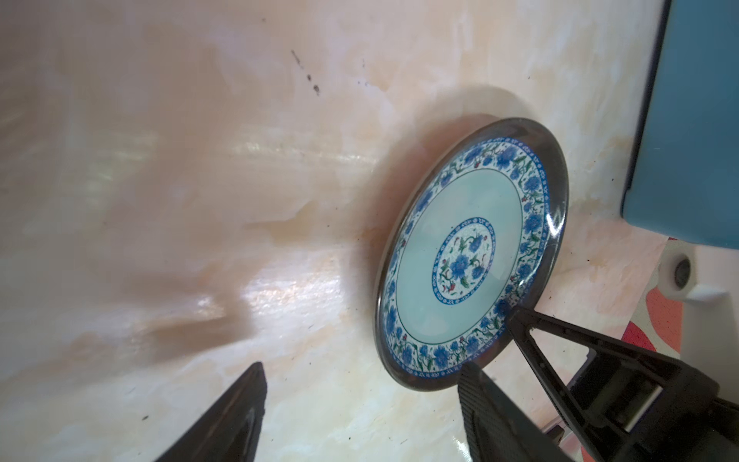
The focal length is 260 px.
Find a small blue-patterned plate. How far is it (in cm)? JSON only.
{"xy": [473, 246], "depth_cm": 15.8}
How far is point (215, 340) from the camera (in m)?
0.101
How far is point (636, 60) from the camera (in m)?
0.194
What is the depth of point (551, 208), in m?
0.171
